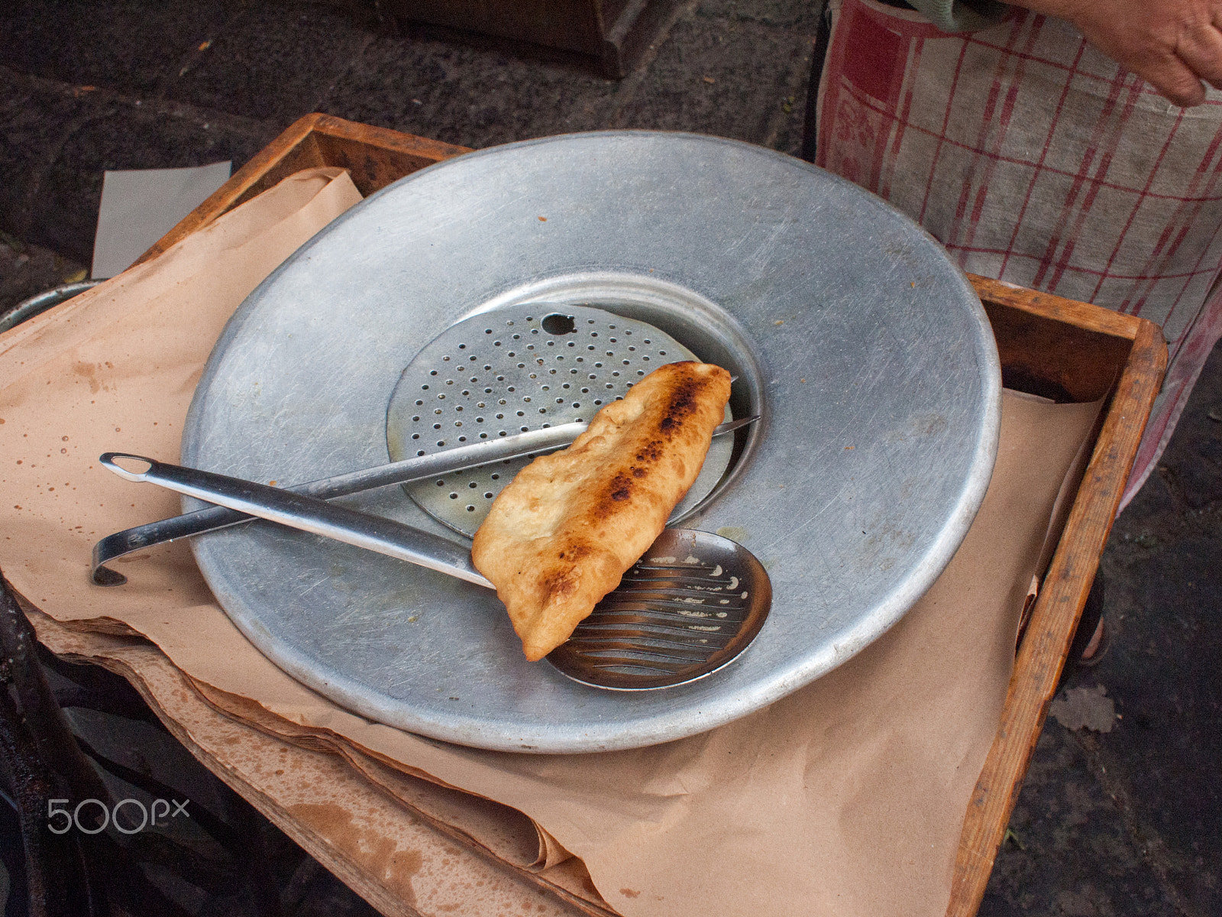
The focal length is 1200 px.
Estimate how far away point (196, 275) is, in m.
0.839
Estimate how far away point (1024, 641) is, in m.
0.632
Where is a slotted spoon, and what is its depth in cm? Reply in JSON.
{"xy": [622, 629], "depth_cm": 61.8}
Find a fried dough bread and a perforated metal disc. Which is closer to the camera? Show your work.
Fried dough bread: pixel (598, 501), depth ≈ 63.2 cm
Perforated metal disc: pixel (521, 394), depth ≈ 71.9 cm
Compare the depths: 63.2 < 71.9
Closer to the camera: fried dough bread
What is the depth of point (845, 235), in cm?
73.8
